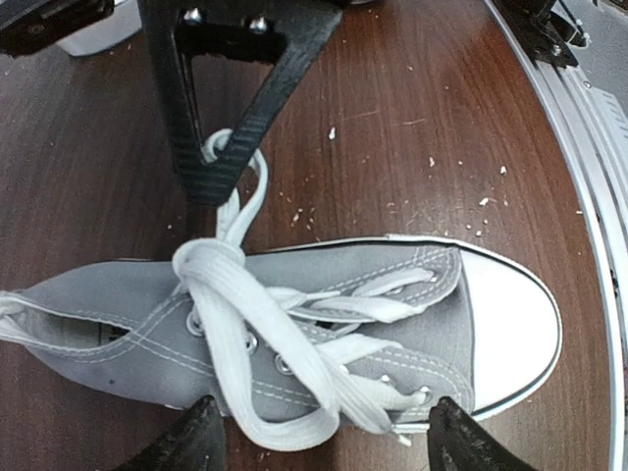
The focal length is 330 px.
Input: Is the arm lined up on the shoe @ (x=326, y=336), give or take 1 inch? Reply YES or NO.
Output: YES.
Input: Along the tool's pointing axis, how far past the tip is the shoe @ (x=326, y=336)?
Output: 2.6 centimetres.
